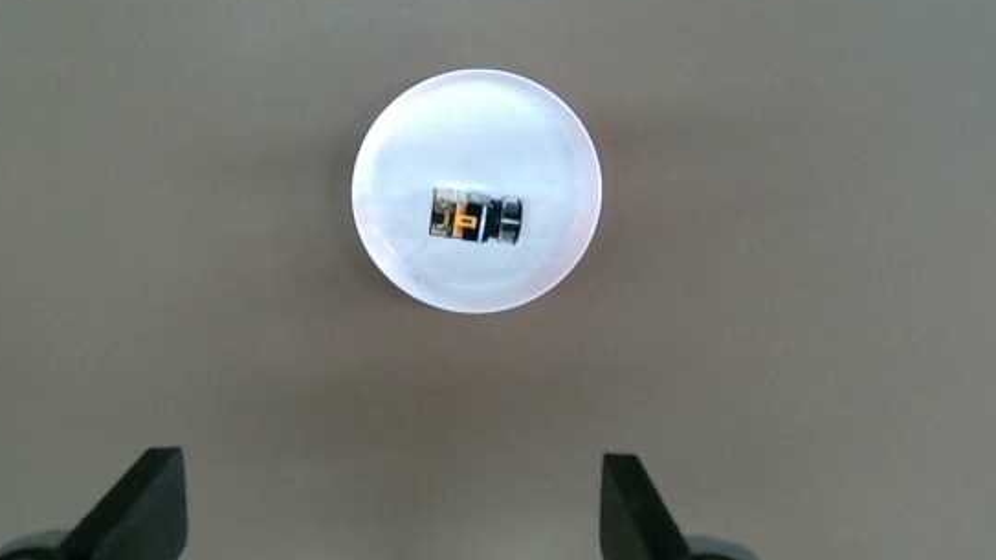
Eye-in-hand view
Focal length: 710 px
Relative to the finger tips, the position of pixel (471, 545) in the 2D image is lower.
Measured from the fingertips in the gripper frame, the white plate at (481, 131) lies 40mm to the right, 77mm up and 373mm forward.
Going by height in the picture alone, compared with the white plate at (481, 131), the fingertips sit lower.
